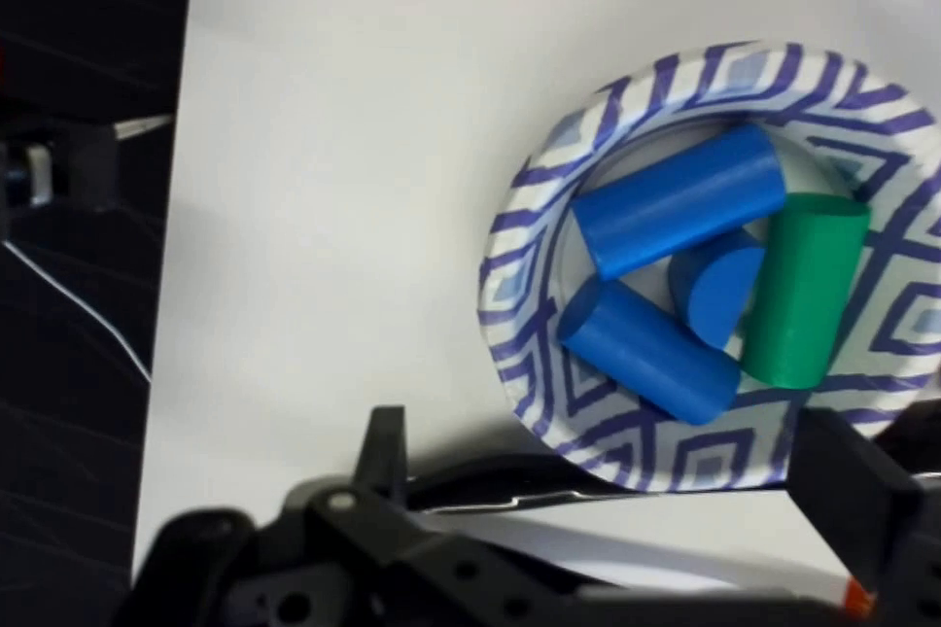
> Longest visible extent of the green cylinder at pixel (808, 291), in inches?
2.5
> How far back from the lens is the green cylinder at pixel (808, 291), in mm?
233
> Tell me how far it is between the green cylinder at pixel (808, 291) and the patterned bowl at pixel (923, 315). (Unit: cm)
3.6
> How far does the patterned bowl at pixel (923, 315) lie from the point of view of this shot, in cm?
22.9
